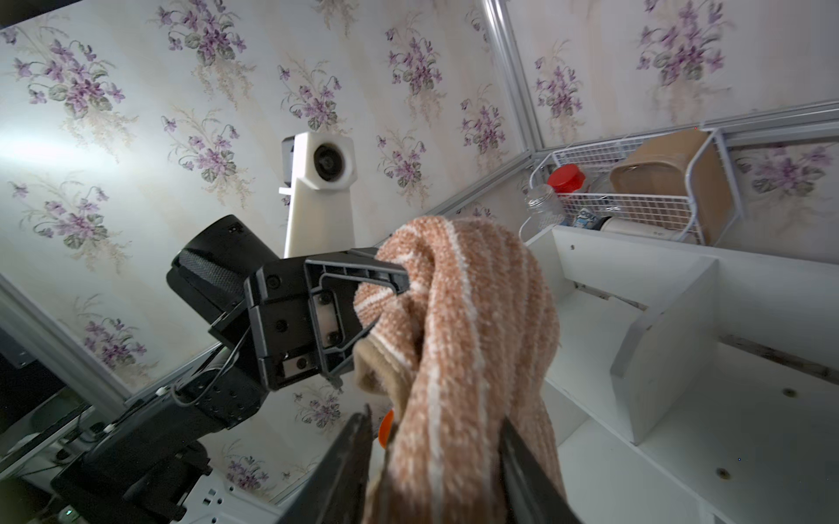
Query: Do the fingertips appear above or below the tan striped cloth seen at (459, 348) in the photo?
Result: Below.
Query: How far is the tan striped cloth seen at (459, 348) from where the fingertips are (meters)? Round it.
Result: About 0.03 m.
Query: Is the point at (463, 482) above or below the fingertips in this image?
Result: Below.
